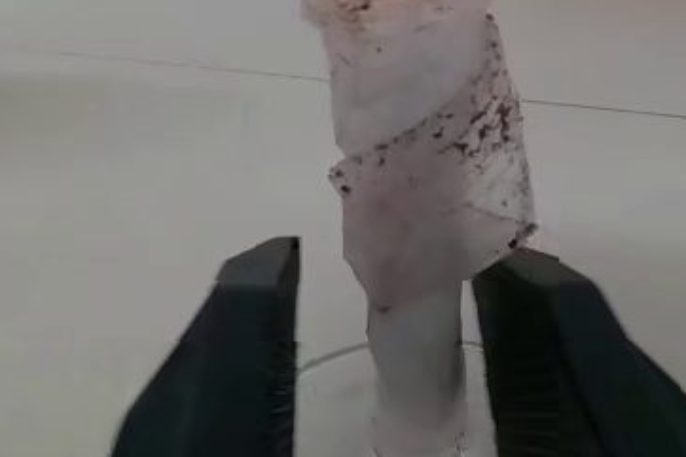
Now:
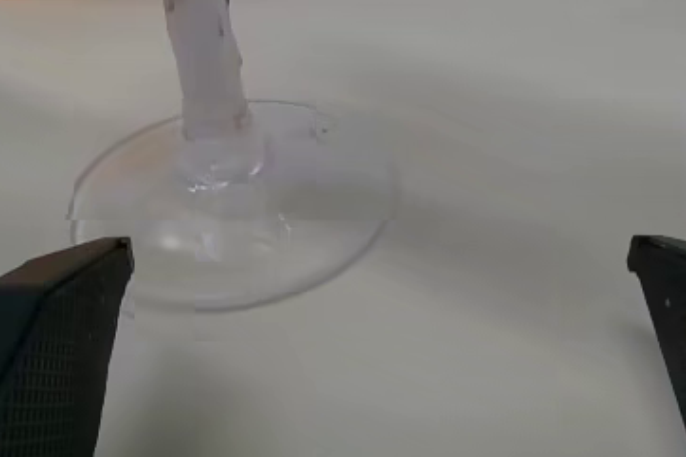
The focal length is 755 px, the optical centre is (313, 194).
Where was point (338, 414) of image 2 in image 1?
out of view
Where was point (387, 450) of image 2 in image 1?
out of view
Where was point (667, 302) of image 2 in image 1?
on the gripper
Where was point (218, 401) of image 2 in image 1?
out of view
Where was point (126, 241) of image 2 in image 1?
on the gripper
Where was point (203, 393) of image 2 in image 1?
out of view
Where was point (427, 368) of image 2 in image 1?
out of view
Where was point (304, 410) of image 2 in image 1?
out of view
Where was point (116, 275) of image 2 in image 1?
on the gripper
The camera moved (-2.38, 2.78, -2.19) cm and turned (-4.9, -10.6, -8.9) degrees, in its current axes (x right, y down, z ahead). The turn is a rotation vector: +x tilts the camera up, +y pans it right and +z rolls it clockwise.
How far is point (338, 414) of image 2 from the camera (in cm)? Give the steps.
In image 1: out of view, so can't triangulate
Depth ≈ 11.6 cm
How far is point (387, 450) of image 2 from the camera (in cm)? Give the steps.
In image 1: out of view, so can't triangulate
Depth ≈ 11.0 cm
